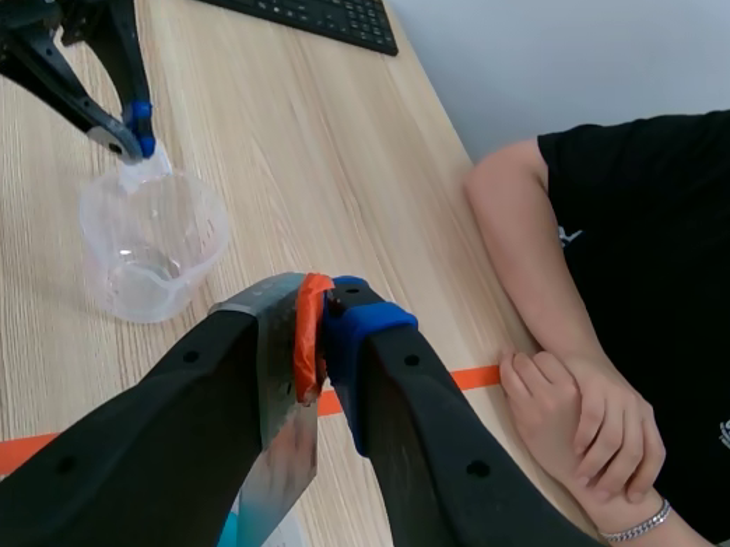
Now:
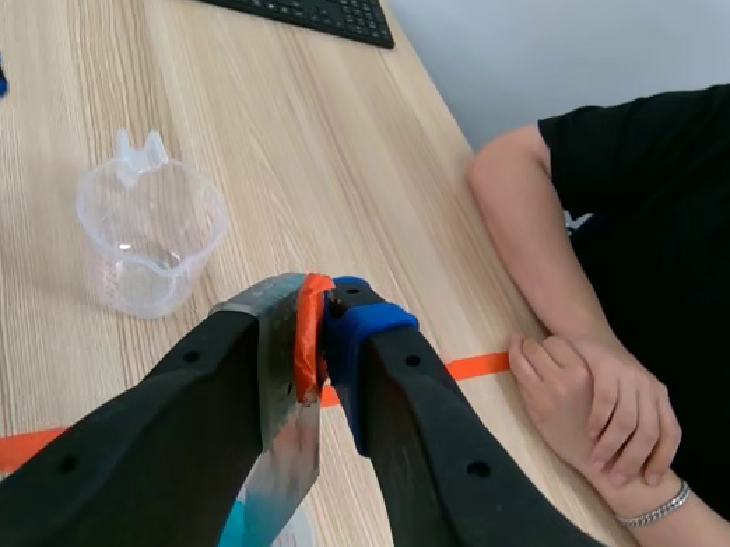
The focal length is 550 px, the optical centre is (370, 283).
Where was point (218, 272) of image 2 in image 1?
[217, 281]
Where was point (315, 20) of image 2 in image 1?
[320, 25]
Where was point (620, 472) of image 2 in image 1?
[604, 488]
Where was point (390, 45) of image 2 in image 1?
[394, 52]
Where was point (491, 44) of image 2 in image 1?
[494, 54]
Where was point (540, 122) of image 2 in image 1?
[539, 137]
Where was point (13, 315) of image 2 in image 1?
[12, 319]
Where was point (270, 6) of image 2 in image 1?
[276, 9]
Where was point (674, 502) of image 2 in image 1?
[655, 520]
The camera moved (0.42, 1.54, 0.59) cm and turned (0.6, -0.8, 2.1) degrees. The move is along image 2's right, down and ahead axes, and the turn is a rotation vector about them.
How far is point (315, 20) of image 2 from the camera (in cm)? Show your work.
Same point in image 1: (320, 25)
Lens distortion: small
Corrected for the turn = (320, 25) rotated by (-0.6, 0.8, -2.1) degrees = (319, 34)
Disparity in y = 34 - 20 = 14 px
Pixels from centre = 34 - 283 = -249 px
Depth = (focal length * move down - pixels from centre * move ahead) / disparity = (550 * 1.54 - (-249) * 0.59) / 14 = (847 - (-146.91)) / 14 = 993.91 / 14 = 71.0 cm
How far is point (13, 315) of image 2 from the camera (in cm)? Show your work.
Same point in image 1: (12, 319)
Lens distortion: small
Corrected for the turn = (12, 319) rotated by (-0.6, 0.8, -2.1) degrees = (24, 337)
Disparity in y = 337 - 315 = 22 px
Pixels from centre = 337 - 283 = 54 px
Depth = (focal length * move down - pixels from centre * move ahead) / disparity = (550 * 1.54 - 54 * 0.59) / 22 = (847 - 31.86) / 22 = 815.14 / 22 = 37.1 cm
